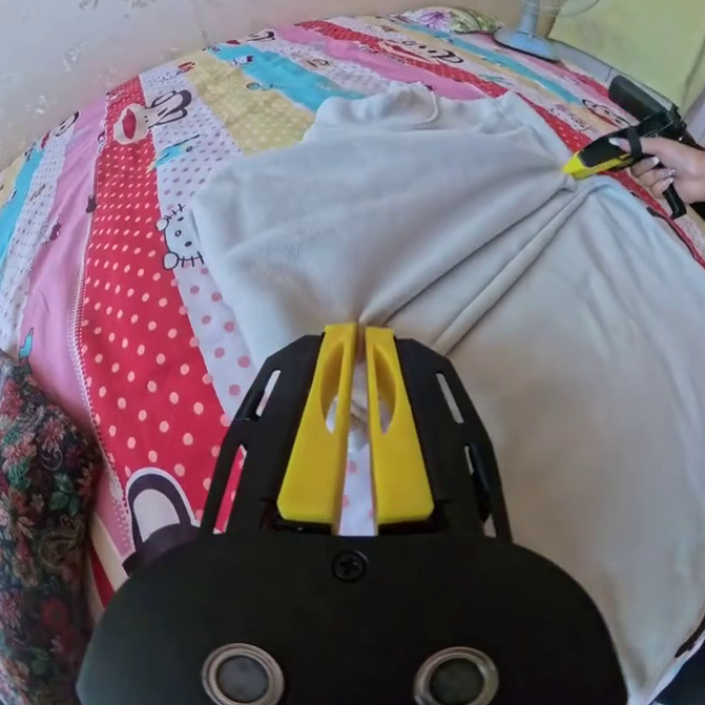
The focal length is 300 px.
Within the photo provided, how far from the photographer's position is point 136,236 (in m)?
0.266

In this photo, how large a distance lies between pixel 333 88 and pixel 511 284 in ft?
1.632

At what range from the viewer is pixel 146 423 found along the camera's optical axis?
0.193 metres

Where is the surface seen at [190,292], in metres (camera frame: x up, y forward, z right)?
(0.051, 0.236, -0.143)

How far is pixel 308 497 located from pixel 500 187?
1.092ft

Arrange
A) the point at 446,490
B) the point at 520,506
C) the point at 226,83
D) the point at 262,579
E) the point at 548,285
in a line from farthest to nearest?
the point at 226,83
the point at 548,285
the point at 520,506
the point at 446,490
the point at 262,579

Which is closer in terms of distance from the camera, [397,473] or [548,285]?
[397,473]

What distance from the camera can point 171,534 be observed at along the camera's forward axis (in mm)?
166

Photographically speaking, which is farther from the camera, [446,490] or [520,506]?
[520,506]

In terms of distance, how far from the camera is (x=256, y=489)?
0.066 metres

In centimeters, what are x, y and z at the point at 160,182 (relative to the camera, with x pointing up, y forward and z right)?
(22.2, 30.7, -26.0)

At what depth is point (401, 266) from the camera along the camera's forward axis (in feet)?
0.735

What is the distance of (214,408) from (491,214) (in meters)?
0.295

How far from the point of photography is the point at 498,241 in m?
0.244

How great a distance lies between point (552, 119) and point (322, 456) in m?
0.711

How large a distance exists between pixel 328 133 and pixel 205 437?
0.316m

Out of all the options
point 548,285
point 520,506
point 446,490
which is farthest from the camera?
point 548,285

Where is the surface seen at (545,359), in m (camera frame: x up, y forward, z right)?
(-0.007, 0.204, 0.151)

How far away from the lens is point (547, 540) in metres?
0.152

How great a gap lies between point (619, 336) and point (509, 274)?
0.435ft

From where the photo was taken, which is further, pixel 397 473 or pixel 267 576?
pixel 397 473

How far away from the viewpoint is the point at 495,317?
8.57 inches

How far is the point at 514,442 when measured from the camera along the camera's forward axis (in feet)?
0.592
